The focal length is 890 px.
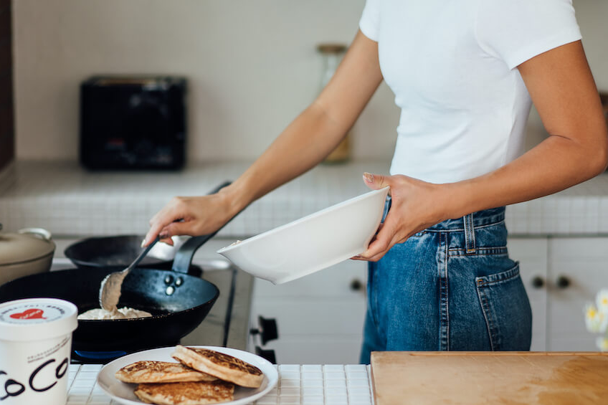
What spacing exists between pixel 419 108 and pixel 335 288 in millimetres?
948

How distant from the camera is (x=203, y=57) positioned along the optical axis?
2644 millimetres

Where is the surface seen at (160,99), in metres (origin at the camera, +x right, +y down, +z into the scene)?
(-0.39, -0.28, 2.41)

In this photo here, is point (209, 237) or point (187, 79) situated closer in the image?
point (209, 237)

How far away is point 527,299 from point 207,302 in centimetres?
53

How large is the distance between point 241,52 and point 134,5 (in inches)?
13.6

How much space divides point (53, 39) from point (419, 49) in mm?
1581

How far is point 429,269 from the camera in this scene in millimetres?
1373

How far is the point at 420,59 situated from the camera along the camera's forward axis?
134cm

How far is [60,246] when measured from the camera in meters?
2.20

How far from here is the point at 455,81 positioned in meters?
1.31

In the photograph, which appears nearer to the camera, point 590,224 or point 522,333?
point 522,333

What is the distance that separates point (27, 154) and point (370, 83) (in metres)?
1.42

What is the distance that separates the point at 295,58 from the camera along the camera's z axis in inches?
105

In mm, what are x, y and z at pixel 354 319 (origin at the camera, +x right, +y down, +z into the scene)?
(128, 298, 2270)

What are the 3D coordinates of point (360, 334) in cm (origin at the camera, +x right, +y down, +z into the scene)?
(14, 34, 228)

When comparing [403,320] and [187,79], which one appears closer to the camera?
[403,320]

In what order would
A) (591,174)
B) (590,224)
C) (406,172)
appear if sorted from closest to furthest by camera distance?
(591,174)
(406,172)
(590,224)

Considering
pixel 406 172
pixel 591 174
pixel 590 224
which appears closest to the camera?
pixel 591 174

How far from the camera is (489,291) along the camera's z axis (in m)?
1.36

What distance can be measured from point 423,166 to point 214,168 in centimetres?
125

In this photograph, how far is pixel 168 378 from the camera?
1.04 metres

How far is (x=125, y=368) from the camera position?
109 cm
